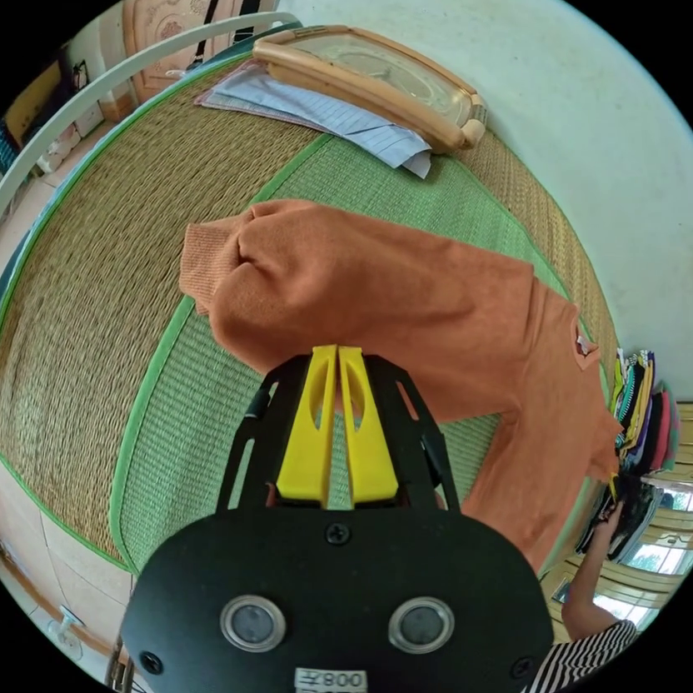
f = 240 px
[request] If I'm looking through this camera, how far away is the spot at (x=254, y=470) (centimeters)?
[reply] I'd estimate 6.3 cm.
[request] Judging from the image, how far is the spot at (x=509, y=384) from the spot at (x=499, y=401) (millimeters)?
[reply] I get 34 mm.
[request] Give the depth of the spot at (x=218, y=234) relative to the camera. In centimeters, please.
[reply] Estimated at 16.1 cm.
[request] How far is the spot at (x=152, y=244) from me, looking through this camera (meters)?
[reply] It's 0.162 m away.
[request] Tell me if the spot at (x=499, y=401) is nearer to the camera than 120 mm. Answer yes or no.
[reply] No
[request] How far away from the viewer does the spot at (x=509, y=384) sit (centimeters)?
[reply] Somewhere near 27.0 cm.
